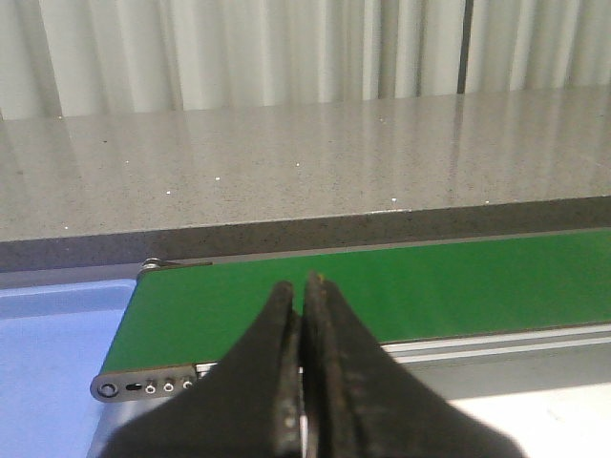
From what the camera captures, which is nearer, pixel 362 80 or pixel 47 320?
pixel 47 320

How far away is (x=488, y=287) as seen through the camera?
0.447 m

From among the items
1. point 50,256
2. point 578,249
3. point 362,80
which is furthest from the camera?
point 362,80

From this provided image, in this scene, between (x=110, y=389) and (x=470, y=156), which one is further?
(x=470, y=156)

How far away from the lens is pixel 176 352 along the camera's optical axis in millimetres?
390

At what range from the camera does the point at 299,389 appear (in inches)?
3.64

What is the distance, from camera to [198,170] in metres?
0.726

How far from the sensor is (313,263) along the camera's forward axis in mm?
501

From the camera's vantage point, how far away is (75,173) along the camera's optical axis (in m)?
0.736

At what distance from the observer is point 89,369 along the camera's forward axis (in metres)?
0.469

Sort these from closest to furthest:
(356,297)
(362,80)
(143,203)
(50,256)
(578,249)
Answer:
(356,297), (578,249), (50,256), (143,203), (362,80)

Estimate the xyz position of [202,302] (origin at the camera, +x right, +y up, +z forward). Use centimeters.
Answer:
(-9.9, -9.1, 45.0)

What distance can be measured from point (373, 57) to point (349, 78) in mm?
77

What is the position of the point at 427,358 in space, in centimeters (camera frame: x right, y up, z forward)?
(10.1, -12.6, 39.5)

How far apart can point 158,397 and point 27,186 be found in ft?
1.530

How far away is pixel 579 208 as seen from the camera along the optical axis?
57.5 cm

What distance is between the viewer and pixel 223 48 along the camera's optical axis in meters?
1.085

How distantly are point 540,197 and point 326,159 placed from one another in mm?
314

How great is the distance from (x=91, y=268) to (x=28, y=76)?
2.454ft

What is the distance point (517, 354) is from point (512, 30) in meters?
0.964

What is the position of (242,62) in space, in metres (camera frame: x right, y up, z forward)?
(-0.152, 0.343, 1.107)

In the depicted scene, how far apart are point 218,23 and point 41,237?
0.694 meters
